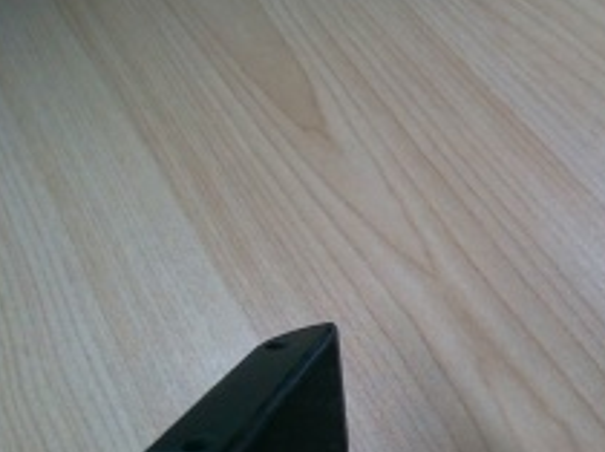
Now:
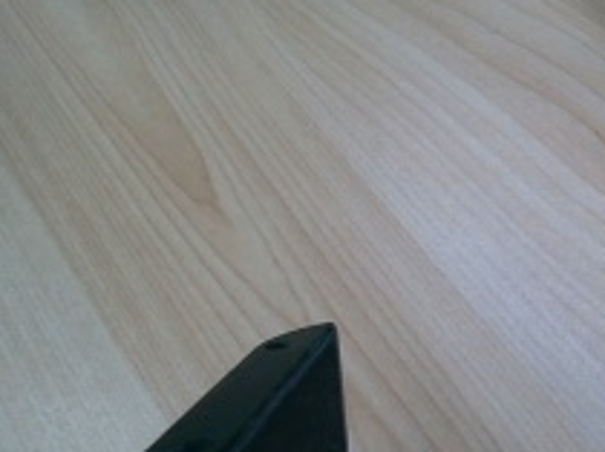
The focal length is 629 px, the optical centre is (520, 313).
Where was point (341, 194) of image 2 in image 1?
[461, 104]
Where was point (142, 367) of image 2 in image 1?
[256, 317]
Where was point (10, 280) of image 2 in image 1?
[129, 231]
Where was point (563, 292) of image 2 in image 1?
out of view
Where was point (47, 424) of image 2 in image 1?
[167, 382]
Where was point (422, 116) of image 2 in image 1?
[552, 0]
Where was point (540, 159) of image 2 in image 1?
out of view
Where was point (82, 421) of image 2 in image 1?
[199, 379]
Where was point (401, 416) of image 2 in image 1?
[544, 367]
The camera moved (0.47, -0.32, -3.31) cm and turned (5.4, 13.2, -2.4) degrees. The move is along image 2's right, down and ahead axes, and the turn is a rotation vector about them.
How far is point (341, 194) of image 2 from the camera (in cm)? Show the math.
Same point in image 1: (461, 104)
Lens distortion: small
With the camera's turn undone = (461, 104) rotated by (-5.4, -13.2, 2.4) degrees = (321, 155)
Parallax in y = 155 - 194 = -39 px
Pixels from centre = 155 - 313 = -158 px
Depth = (focal length * move down - pixels from centre * move ahead) / parallax = (629 * (-0.32) - (-158) * (-3.31)) / (-39) = (-201.28 - 522.98) / (-39) = -724.26 / (-39) = 18.6 cm
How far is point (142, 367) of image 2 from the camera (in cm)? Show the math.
Same point in image 1: (256, 317)
Lens distortion: small
With the camera's turn undone = (256, 317) rotated by (-5.4, -13.2, 2.4) degrees = (60, 365)
Parallax in x = 60 - 142 = -82 px
Pixels from centre = 60 - 520 = -460 px
Depth = (focal length * move right - pixels from centre * move ahead) / parallax = (629 * 0.47 - (-460) * (-3.31)) / (-82) = (295.63 - 1522.6) / (-82) = -1226.97 / (-82) = 15.0 cm
